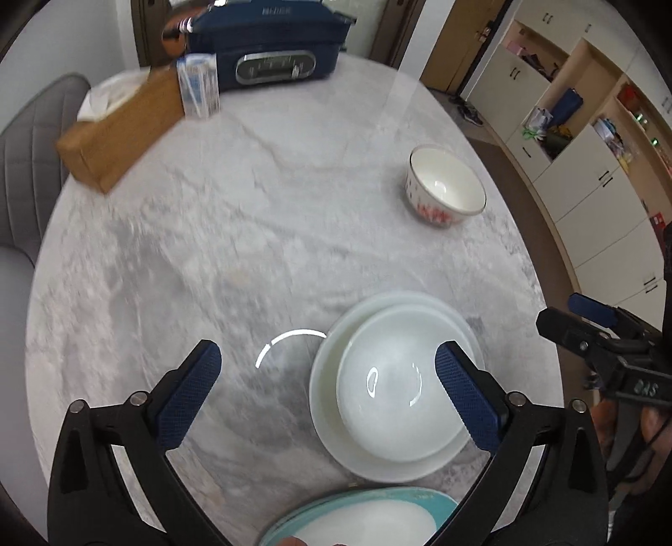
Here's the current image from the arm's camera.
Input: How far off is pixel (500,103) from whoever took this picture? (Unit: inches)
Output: It's roughly 78.1 inches from the lens.
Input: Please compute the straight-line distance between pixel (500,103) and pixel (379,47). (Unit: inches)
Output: Approximately 70.8 inches.
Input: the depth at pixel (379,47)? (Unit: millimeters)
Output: The depth is 1209 millimeters.
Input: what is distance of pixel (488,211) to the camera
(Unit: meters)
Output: Around 0.363 meters.
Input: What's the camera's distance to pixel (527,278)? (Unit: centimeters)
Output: Close to 32.2 centimeters.
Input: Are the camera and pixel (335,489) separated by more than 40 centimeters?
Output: No
